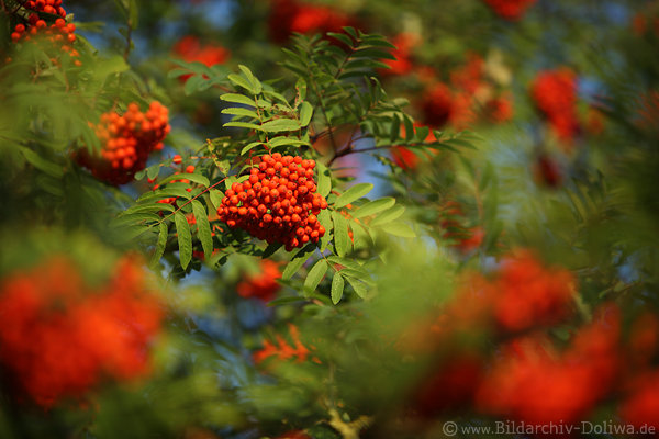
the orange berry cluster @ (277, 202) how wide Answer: 9.2 cm
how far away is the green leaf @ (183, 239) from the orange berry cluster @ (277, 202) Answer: 9.7 cm
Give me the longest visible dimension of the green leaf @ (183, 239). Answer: 5.0 cm
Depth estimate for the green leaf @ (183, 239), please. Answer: 51.0 cm
